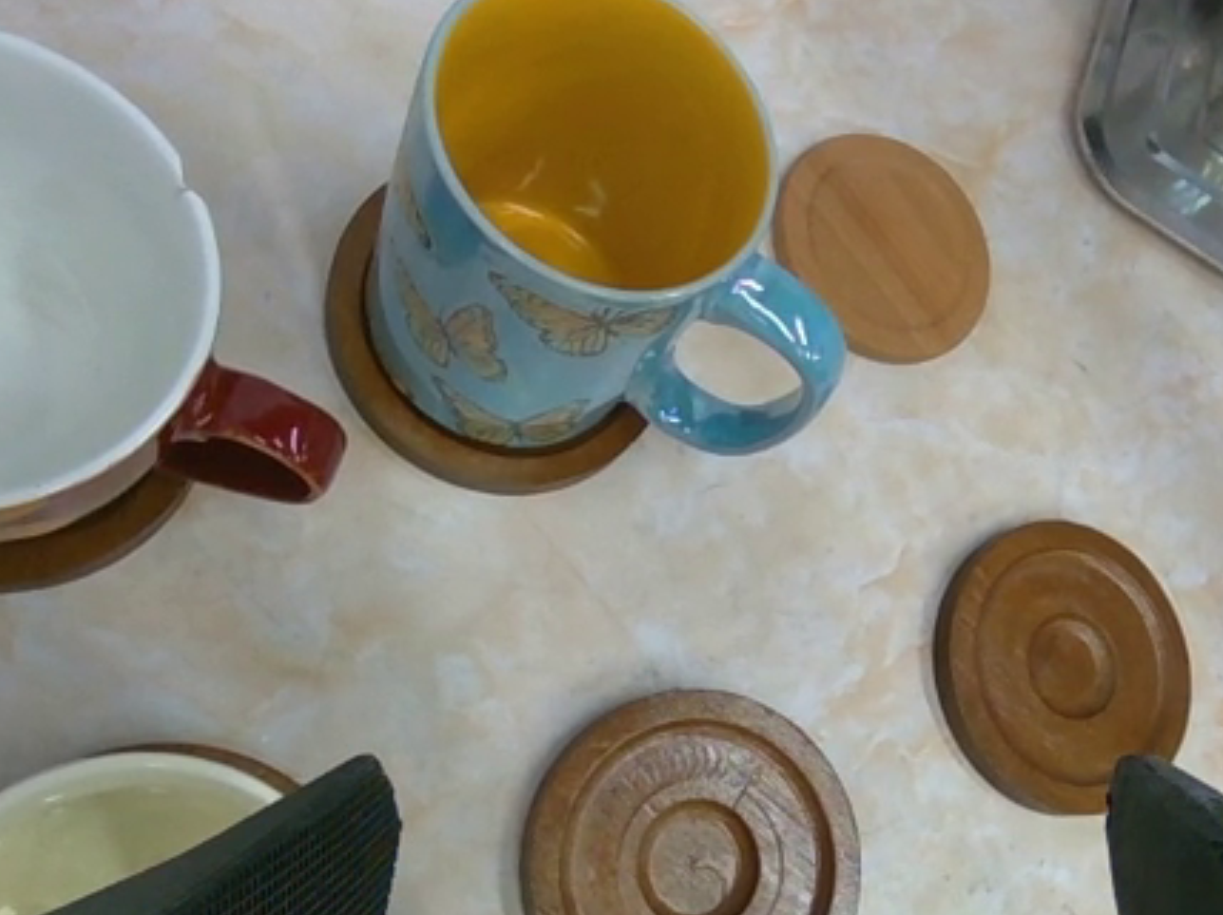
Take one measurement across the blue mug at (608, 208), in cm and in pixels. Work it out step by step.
Real size ≈ 9.2 cm
Opposite edges: (387, 205), (769, 211)
Apparent size = √((769 - 387)² + (211 - 205)²) = 382 px
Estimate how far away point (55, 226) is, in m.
0.307
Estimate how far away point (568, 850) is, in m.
0.364
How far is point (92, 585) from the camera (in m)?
0.334
